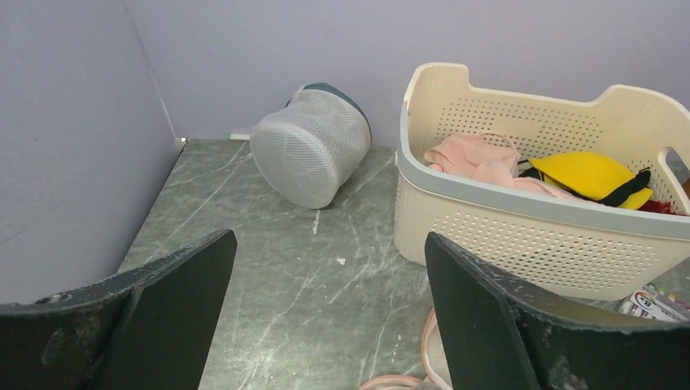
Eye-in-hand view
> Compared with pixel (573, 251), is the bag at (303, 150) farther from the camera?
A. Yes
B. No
A
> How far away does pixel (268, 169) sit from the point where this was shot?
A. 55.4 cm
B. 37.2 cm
A
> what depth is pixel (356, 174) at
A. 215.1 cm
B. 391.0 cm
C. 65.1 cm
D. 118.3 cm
C
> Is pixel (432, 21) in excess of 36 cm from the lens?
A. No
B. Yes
B
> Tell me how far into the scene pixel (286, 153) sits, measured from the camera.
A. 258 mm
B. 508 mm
B
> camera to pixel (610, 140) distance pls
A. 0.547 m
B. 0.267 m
A
